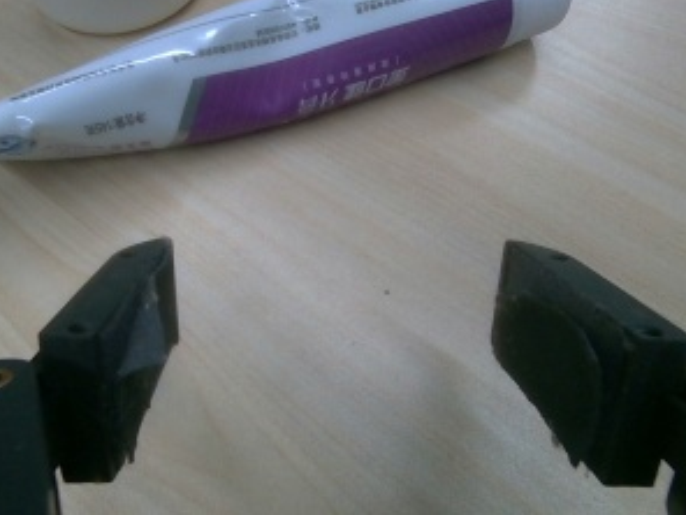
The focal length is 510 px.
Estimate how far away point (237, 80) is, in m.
0.146
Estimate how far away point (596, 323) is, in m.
0.069
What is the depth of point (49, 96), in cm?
13.3
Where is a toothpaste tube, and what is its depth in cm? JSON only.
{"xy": [304, 49], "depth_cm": 14.9}
